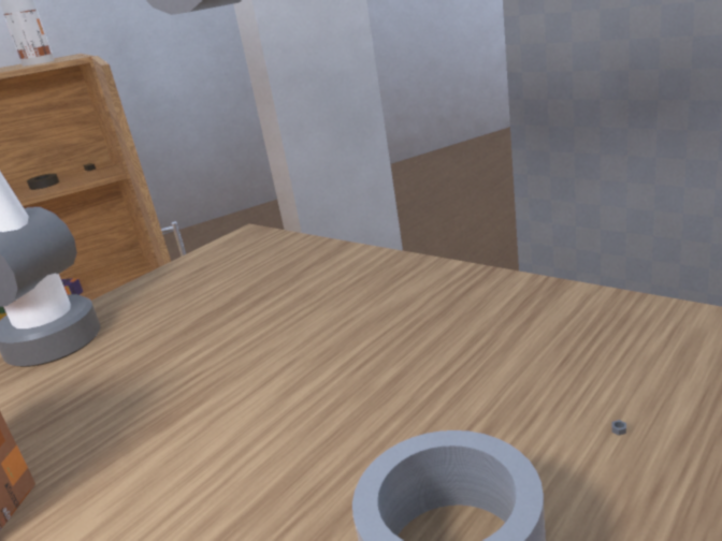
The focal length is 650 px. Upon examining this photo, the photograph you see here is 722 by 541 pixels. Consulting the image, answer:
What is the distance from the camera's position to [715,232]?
3.535 feet

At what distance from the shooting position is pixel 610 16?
1.04 m

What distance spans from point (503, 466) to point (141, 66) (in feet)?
8.58

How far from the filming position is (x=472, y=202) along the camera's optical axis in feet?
8.65

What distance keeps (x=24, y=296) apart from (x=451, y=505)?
1.547ft

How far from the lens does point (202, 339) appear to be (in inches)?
25.98

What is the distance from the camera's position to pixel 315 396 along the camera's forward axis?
53.9 cm

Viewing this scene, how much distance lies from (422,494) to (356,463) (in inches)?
2.81

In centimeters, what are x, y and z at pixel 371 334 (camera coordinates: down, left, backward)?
(6.1, -1.0, -61.5)

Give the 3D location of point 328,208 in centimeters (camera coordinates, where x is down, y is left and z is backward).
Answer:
(-16.2, 8.5, -171.9)

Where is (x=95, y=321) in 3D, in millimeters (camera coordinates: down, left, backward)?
(54, 278, -700)

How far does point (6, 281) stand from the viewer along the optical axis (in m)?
0.63

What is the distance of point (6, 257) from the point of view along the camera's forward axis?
61.5cm

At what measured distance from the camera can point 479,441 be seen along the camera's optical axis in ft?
1.26

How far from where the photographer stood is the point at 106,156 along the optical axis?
173.9 cm

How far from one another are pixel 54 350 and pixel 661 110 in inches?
37.65

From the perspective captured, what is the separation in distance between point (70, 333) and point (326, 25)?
1.17 metres
